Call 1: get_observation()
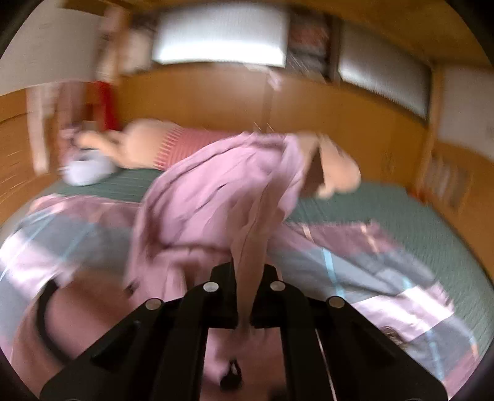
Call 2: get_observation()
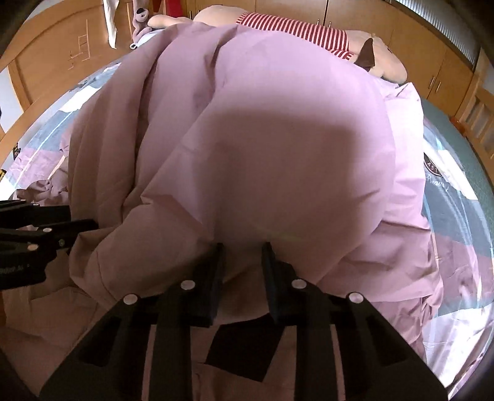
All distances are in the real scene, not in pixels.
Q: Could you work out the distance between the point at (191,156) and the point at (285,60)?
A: 10 centimeters
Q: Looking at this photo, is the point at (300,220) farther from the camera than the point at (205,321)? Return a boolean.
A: true
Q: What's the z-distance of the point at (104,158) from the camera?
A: 11 centimeters
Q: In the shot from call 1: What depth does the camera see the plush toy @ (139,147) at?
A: 70 centimeters
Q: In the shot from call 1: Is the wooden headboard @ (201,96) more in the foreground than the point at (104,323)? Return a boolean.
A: false
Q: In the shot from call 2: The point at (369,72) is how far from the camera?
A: 51 centimeters
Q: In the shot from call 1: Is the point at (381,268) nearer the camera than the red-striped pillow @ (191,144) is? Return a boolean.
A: true
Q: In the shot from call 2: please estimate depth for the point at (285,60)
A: 11 centimeters
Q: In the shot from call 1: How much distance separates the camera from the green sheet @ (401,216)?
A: 62 centimeters
